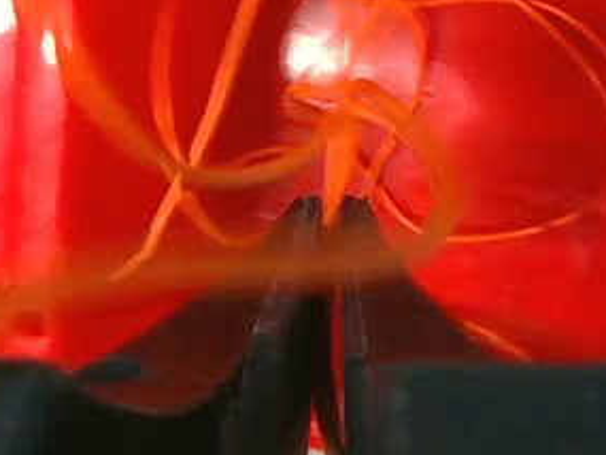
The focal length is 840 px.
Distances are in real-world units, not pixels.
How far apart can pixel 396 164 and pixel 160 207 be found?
0.06 metres

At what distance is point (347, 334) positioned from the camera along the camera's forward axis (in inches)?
3.50

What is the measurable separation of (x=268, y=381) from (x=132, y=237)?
102mm

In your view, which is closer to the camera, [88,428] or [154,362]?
[88,428]

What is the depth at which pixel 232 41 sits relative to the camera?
0.19 metres

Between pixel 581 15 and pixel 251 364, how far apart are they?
13.5 centimetres

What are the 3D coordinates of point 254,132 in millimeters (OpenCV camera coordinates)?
(-12, -24, 211)

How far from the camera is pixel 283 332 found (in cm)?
8.9

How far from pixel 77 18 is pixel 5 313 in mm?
58

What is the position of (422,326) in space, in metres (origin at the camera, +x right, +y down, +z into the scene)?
(0.013, 0.010, 0.089)

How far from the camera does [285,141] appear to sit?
215 millimetres

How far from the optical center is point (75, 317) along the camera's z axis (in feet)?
0.54

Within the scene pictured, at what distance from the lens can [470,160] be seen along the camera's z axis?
0.20 m

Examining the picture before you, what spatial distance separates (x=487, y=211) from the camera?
209mm

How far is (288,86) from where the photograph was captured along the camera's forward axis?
0.21 metres

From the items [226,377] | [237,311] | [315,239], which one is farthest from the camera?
[315,239]

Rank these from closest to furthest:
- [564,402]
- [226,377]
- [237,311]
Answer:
[564,402], [226,377], [237,311]

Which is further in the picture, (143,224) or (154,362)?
(143,224)

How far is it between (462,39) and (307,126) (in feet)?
0.15

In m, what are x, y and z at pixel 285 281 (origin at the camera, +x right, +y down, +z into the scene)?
(-0.002, 0.006, 0.104)

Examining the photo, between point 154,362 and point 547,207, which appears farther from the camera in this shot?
point 547,207

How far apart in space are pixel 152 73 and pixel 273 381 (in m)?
0.10

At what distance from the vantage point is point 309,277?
4.15 inches
